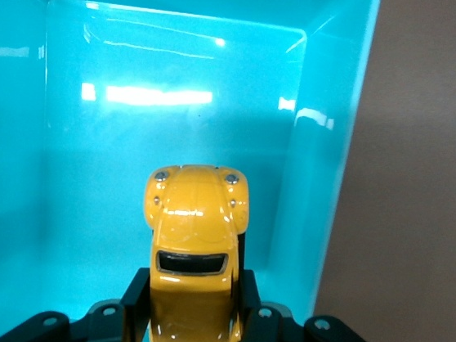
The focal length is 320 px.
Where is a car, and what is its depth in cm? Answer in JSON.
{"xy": [197, 204], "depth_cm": 13.9}
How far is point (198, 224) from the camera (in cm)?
13.7
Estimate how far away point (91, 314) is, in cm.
11.7
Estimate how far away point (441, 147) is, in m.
0.286
